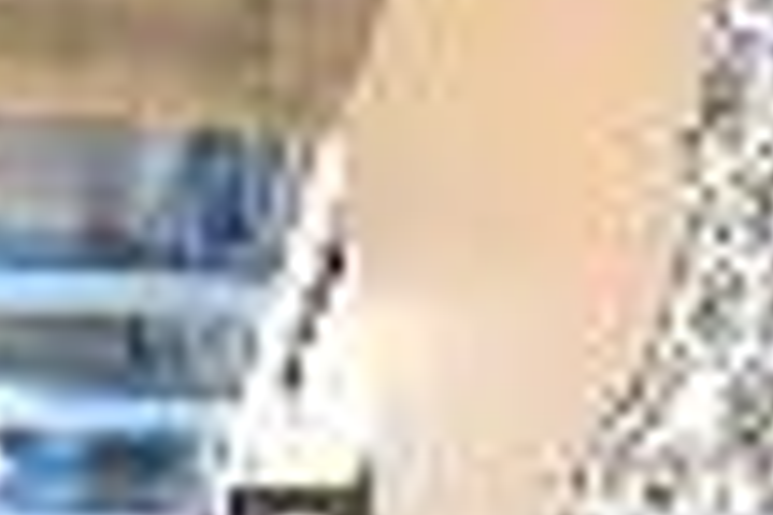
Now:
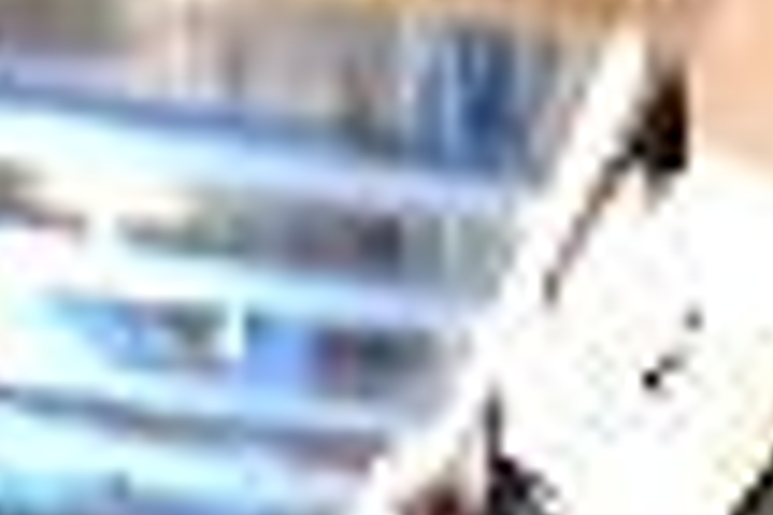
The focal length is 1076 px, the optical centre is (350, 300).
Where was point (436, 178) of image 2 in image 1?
[178, 281]
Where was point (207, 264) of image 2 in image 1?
out of view
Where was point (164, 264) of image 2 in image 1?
out of view
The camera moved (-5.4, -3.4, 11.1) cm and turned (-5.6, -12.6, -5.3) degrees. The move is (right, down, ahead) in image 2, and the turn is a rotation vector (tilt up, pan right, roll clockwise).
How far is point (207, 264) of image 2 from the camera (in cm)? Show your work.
Match in image 1: out of view, so can't triangulate
Depth ~ 391.6 cm
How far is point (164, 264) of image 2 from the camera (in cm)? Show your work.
Match in image 1: out of view, so can't triangulate
Depth ~ 391.9 cm
